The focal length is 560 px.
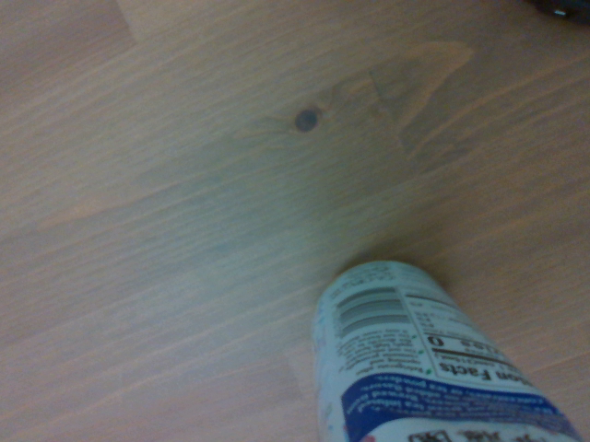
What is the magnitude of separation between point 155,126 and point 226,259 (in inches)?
2.44

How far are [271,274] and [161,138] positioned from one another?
0.072 meters

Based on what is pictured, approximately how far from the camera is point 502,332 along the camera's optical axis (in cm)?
23.2

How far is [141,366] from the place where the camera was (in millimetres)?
248

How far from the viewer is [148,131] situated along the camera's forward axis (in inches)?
9.04

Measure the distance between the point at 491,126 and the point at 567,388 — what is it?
11.3 cm

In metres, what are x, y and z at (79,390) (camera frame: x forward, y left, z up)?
(0.252, 0.097, -0.078)

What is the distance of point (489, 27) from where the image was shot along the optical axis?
0.696ft

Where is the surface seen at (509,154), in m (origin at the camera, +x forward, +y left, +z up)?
(0.219, -0.083, 0.024)

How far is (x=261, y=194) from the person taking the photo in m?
0.230

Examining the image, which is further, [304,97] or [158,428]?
[158,428]

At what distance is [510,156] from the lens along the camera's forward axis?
0.219 metres

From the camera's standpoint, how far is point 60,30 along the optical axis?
22.6 cm

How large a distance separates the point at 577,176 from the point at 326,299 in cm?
10.8

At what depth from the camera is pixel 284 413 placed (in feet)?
0.807

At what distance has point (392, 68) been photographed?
0.218m

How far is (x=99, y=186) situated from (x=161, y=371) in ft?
0.280

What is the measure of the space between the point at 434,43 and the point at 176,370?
173mm

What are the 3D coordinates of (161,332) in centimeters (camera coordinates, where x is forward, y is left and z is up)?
(24.5, 5.8, -5.1)

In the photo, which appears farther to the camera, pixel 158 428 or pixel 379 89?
pixel 158 428
